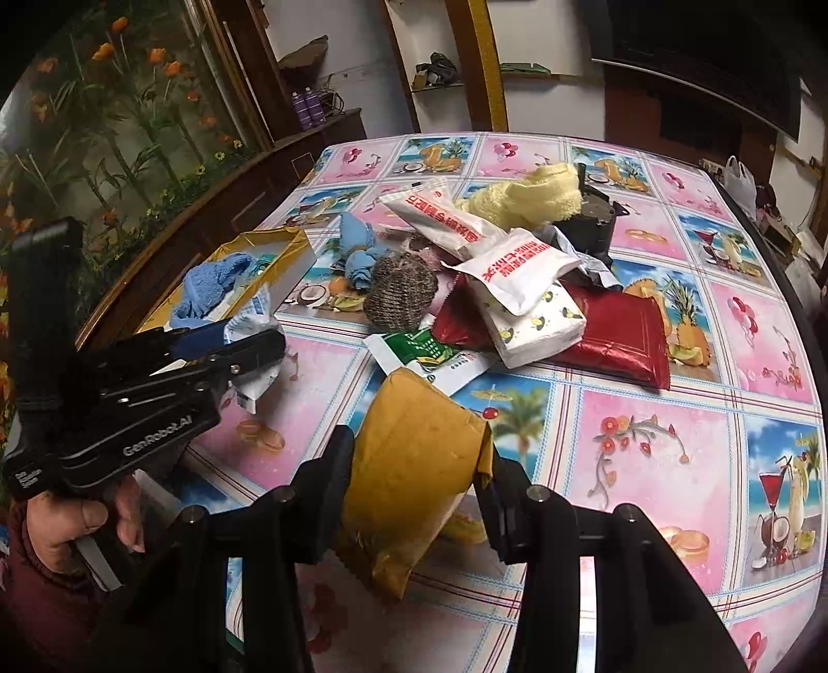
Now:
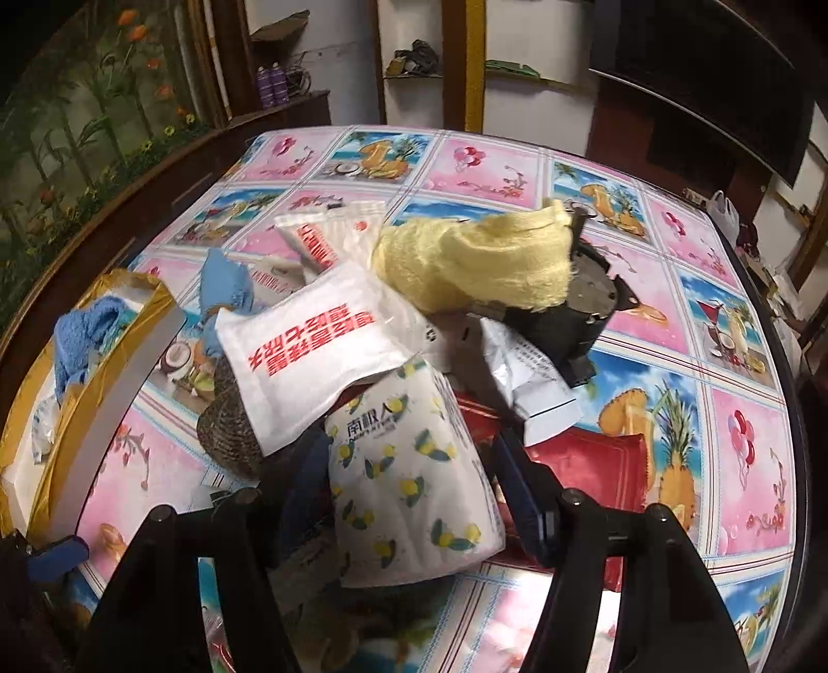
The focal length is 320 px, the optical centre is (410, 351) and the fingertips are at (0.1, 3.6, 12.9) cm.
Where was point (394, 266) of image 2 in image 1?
[478, 212]
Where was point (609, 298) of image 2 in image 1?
[610, 213]
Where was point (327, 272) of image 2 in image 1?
[442, 212]
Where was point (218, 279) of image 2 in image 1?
[353, 229]
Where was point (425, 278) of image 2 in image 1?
[500, 214]
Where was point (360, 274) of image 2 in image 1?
[462, 213]
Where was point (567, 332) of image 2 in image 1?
[587, 233]
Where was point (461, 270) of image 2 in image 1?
[521, 203]
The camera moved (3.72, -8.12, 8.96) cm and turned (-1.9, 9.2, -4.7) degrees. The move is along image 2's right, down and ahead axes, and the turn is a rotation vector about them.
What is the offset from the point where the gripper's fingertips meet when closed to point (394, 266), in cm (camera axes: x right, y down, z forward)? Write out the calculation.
In image 1: (478, 212)
Lens distortion: too large to triangulate
Depth ~ 17.3 cm
Right of the camera = (x - centre x) * depth / focal length = (394 - 410) * 17.3 / 320 = -0.9 cm
Down from the camera = (y - centre y) * depth / focal length = (266 - 351) * 17.3 / 320 = -4.6 cm
Offset = (right, down, depth) - fingertips = (-0.9, -4.6, 17.3) - (0.1, 3.6, 12.9) = (-1.0, -8.2, 4.4) cm
Between the fingers? no
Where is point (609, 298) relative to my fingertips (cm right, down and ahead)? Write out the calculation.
In image 1: (610, 213)
Lens distortion: too large to triangulate
Depth ~ 13.8 cm
Right of the camera ~ 10.1 cm
Down from the camera ~ -2.7 cm
Offset = (right, down, depth) - fingertips = (10.1, -2.7, 13.8) - (0.1, 3.6, 12.9) = (10.0, -6.3, 0.9) cm
Between the fingers? no
